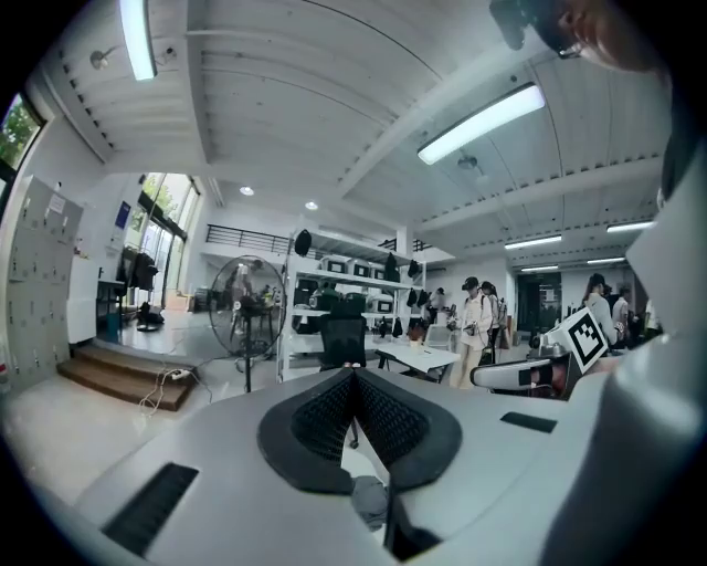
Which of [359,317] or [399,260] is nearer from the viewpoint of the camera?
[359,317]

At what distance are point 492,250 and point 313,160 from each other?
176.11 inches

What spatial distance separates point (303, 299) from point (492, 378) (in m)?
2.354

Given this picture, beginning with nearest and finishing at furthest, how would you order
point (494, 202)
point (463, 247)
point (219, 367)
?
point (219, 367), point (494, 202), point (463, 247)

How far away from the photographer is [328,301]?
1782 mm

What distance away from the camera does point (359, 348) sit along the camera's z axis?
1.643m

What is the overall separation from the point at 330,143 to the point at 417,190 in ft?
4.804

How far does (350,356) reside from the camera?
1576 mm

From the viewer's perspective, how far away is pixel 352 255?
2.504m

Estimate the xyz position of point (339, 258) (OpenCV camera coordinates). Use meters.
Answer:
(-0.164, -0.313, 2.010)

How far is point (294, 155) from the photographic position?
69.93 inches

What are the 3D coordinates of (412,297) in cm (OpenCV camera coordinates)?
(84.4, 20.1, 229.4)

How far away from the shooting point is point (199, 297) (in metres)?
4.856

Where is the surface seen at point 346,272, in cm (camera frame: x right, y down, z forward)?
(-8.4, -13.8, 202.3)

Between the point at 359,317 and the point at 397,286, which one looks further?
the point at 397,286

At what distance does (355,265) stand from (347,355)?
104.1 centimetres

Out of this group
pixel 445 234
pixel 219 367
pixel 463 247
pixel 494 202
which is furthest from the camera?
pixel 463 247

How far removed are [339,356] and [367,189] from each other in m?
2.429

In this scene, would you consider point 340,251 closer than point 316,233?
No

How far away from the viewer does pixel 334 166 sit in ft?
6.545

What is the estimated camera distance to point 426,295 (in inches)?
95.39

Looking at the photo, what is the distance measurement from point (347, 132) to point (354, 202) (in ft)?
3.944

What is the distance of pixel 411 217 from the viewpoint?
10.420ft
